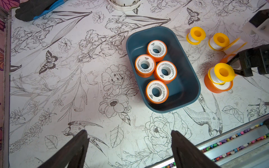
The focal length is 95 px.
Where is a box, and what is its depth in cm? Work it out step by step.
Location: (188, 81)
Edge pixels: (149, 28), (177, 109)
Apparent size = √((177 - 149)² + (109 - 28)²) = 86 px
Real size ≈ 24.5 cm
Depth = focal length · real size / apparent size = 95 · 24.5 / 86 = 27.1 cm
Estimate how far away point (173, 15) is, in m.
0.410
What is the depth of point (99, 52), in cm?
36.5
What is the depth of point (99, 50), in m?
0.367
